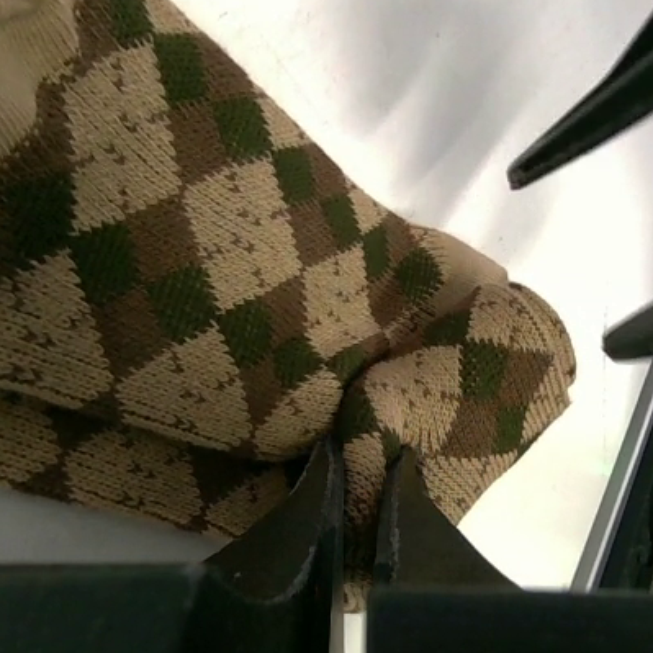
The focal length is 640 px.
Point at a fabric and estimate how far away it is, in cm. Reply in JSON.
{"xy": [143, 295], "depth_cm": 11.1}
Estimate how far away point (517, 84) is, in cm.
23.7
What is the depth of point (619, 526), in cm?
34.2
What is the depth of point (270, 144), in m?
0.134
